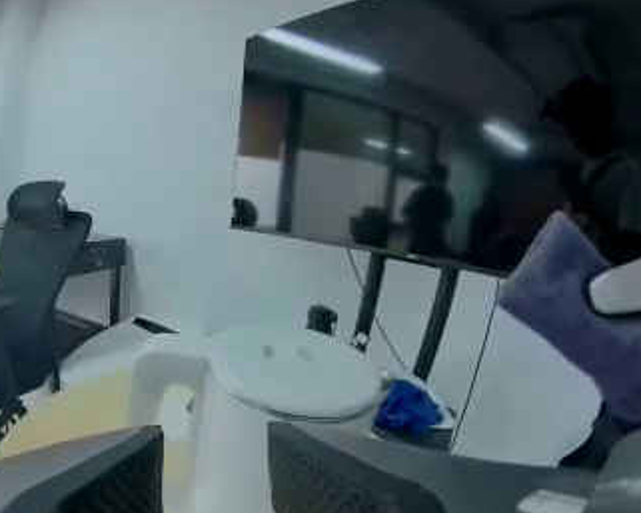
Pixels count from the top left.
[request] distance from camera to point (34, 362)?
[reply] Approximately 0.668 m
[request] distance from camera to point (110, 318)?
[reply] Approximately 1.292 m
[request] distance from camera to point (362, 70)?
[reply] Approximately 0.780 m
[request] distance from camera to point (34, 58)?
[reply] Approximately 1.171 m
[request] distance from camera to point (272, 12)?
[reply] Approximately 1.130 m
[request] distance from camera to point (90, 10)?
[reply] Approximately 1.149 m
